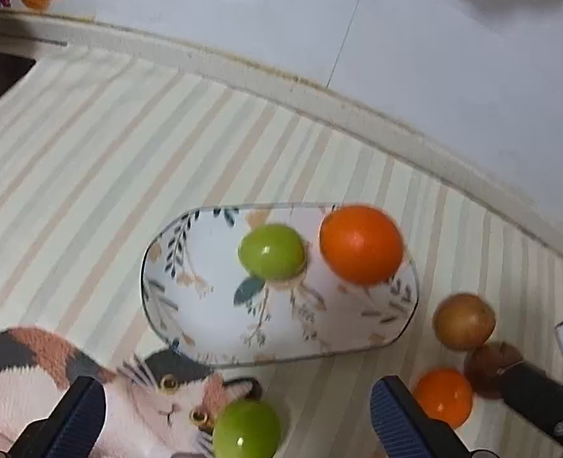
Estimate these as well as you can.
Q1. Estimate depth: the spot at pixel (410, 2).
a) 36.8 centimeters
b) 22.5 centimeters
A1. a

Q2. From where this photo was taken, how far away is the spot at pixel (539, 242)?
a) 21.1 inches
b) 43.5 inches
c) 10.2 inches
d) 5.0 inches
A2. a

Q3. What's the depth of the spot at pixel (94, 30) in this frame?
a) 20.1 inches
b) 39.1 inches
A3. a

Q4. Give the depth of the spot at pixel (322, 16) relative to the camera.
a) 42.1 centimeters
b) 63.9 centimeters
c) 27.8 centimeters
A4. a

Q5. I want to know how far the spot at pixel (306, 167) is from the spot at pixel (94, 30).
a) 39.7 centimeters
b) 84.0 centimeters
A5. a

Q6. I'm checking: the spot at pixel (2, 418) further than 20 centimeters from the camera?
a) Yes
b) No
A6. a

